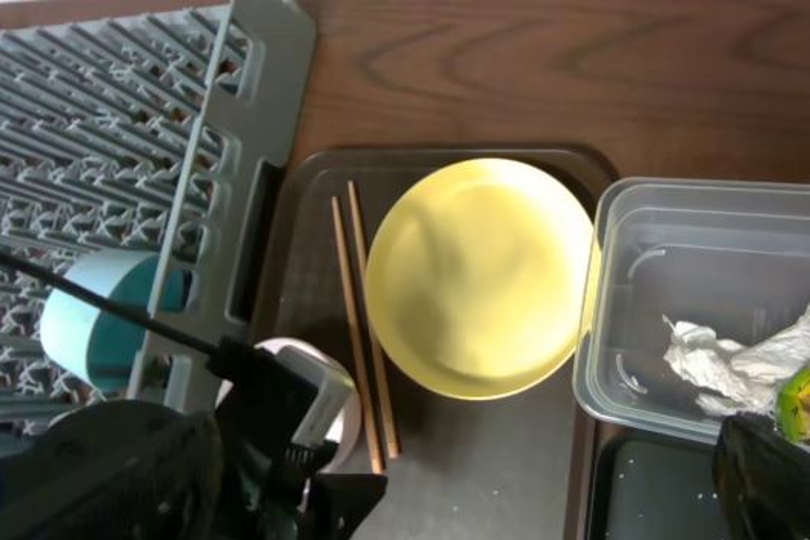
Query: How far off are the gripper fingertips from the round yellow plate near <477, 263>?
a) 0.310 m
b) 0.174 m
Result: a
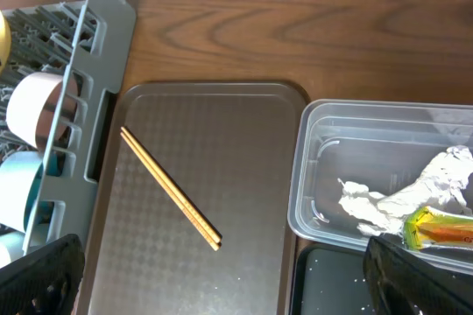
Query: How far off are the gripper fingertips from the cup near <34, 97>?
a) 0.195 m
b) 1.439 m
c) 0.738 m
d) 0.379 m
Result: d
